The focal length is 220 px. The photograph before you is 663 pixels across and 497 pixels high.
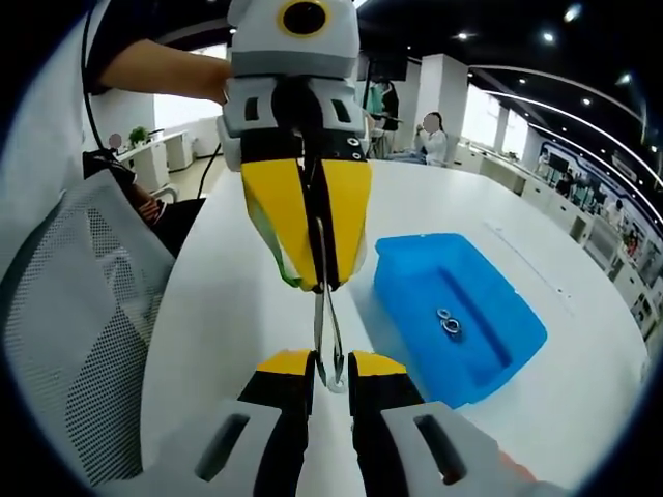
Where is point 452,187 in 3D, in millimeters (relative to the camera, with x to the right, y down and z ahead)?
(360, -200, 574)

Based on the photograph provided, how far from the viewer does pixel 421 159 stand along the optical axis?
2064mm

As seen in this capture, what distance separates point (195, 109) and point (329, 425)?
4748 millimetres

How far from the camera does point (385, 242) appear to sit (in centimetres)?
20.7

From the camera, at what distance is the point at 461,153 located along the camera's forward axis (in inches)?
107.06

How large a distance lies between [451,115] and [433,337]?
4.590m

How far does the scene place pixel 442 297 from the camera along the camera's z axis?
22.1cm

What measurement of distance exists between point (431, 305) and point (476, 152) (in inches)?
127.47

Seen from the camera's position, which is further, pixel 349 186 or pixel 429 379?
pixel 429 379

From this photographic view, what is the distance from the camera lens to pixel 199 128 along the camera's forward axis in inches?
123.05

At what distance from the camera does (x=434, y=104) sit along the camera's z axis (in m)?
3.019

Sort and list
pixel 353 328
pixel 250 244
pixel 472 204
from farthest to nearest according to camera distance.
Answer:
pixel 472 204
pixel 250 244
pixel 353 328

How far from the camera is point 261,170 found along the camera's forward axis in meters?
0.075

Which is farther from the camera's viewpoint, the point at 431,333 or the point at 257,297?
the point at 257,297

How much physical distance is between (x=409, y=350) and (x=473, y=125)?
5605 millimetres

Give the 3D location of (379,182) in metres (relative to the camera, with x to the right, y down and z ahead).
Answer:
(0.114, -0.176, 0.514)

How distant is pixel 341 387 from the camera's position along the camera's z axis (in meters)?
0.142
